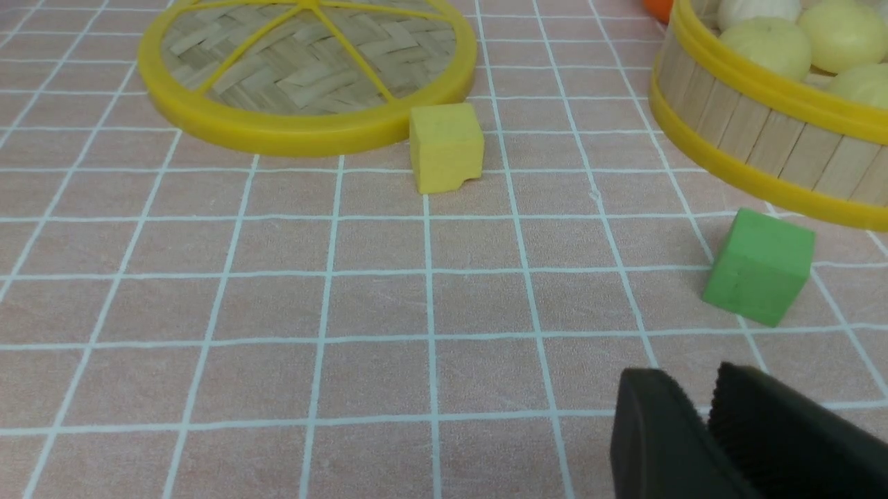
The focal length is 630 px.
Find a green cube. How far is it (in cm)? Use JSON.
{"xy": [760, 267], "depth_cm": 29.4}
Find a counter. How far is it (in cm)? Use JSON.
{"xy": [347, 277], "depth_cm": 31.1}
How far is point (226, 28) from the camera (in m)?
0.419
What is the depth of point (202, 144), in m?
0.382
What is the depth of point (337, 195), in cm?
35.7
